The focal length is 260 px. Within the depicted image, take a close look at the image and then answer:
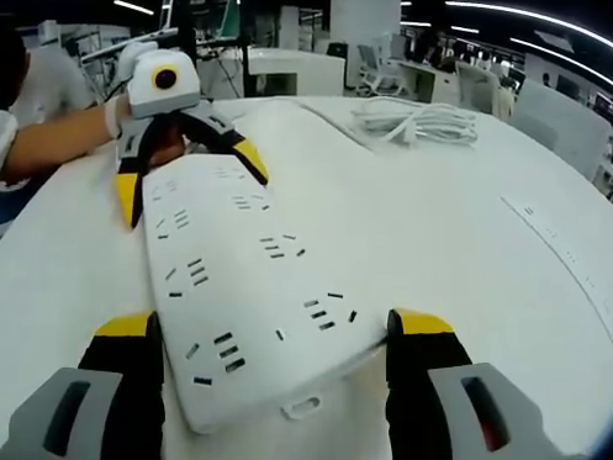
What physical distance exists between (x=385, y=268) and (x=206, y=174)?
0.152 metres

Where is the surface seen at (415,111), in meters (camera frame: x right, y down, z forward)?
(0.166, -0.170, 0.336)

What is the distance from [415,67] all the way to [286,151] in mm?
3380

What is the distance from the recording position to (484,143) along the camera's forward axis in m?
0.436

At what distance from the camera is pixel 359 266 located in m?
0.176

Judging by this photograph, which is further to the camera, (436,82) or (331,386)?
(436,82)

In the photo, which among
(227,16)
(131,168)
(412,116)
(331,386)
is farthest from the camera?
(227,16)

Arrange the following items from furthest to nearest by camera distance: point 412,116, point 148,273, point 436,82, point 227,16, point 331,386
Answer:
point 436,82
point 227,16
point 412,116
point 148,273
point 331,386

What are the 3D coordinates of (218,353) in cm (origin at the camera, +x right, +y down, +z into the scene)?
(-3.4, 5.1, 9.4)

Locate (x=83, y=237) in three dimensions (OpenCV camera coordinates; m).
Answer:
(-0.194, 0.012, 0.167)

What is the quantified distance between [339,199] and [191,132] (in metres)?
0.173

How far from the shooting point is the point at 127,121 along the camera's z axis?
212mm

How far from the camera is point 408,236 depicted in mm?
203

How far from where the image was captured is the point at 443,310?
0.490 feet

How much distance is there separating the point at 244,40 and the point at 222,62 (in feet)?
1.294

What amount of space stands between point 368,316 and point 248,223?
0.281 ft

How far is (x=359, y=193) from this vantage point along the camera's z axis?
0.246 meters

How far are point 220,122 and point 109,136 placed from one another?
0.666 feet

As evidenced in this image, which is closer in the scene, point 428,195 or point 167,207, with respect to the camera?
point 167,207

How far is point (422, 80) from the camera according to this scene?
280.4 cm

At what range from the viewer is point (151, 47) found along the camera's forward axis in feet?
0.637

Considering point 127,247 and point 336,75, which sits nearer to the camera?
point 127,247

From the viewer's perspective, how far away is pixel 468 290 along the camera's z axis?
16.1 centimetres
